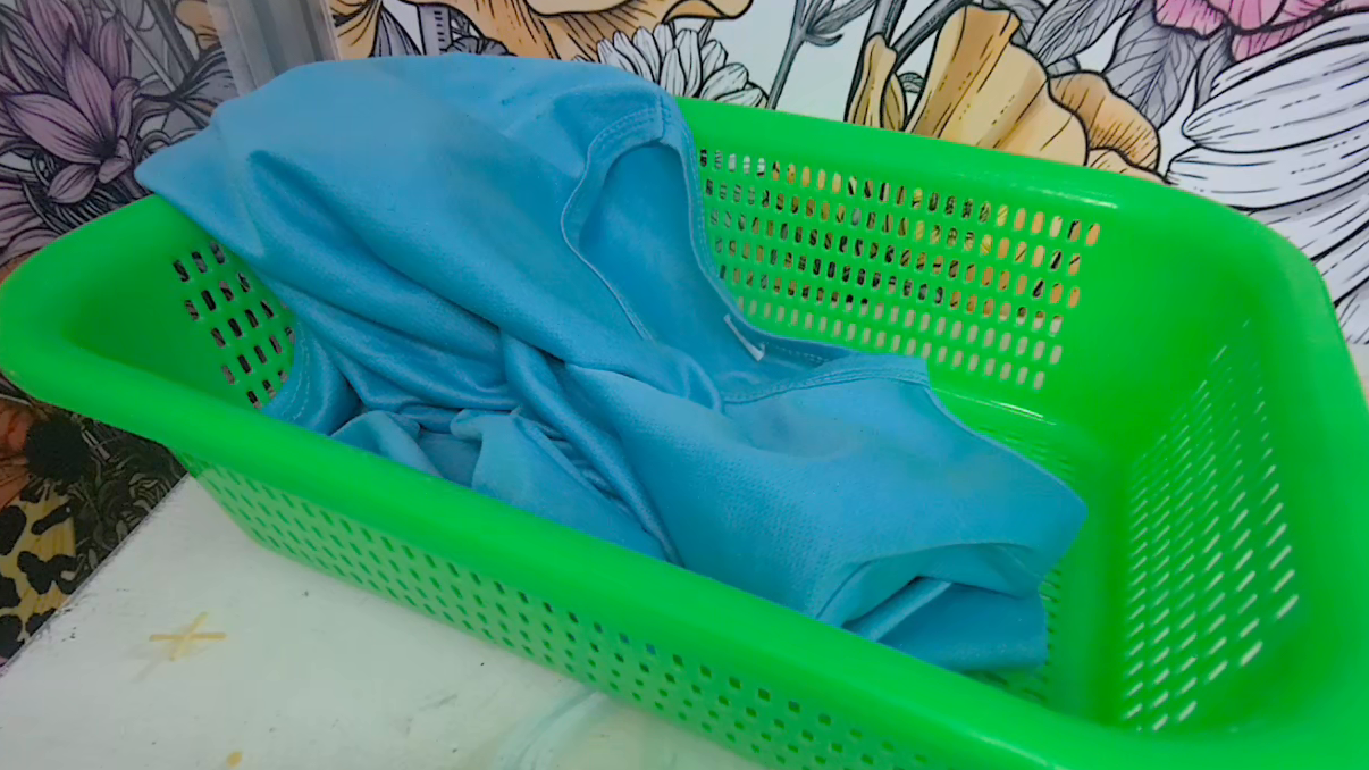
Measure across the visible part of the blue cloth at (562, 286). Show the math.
Physical size ~ 31.3 cm
Edge pixels: (182, 143), (1027, 461)
Apparent size = sqrt((1027 - 182)**2 + (461 - 143)**2) = 903 px
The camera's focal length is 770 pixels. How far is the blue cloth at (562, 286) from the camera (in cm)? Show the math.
Depth = focal length * physical size / apparent size = 770 * 31.3 / 903 = 26.7 cm
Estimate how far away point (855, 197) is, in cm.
33.9
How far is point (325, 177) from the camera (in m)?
0.249
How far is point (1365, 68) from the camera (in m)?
0.370
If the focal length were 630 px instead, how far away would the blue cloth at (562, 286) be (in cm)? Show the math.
Depth = focal length * physical size / apparent size = 630 * 31.3 / 903 = 21.8 cm
